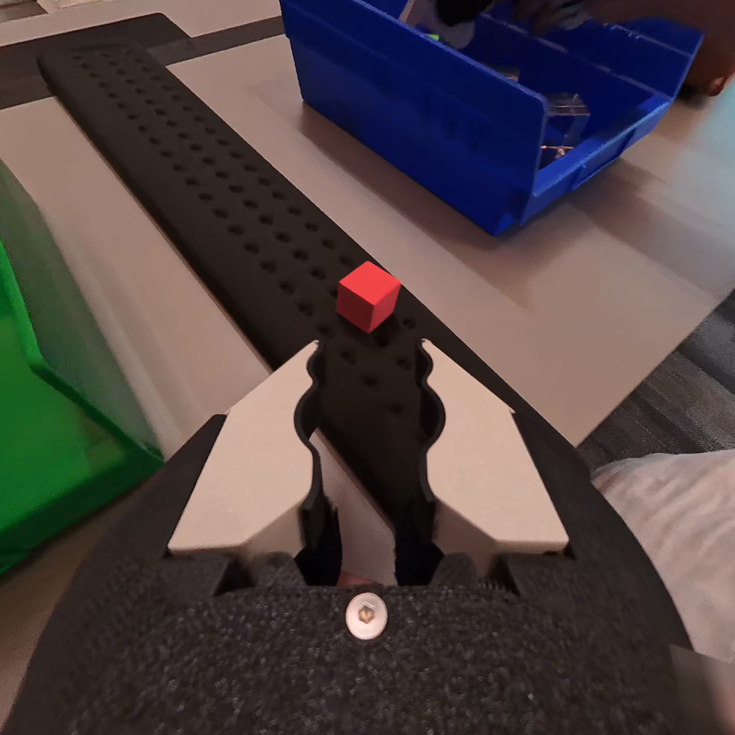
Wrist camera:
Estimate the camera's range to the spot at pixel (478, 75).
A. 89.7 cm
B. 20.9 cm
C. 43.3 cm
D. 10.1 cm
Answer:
B
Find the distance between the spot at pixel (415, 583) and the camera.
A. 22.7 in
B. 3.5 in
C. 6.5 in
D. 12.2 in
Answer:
C
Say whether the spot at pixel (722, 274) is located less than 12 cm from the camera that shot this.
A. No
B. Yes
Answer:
A
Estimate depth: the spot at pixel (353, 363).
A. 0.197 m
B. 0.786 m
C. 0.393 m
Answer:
A
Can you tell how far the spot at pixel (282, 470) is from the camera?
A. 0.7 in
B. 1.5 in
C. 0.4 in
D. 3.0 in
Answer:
D
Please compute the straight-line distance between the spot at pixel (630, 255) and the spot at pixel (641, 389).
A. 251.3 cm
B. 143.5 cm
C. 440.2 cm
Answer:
B
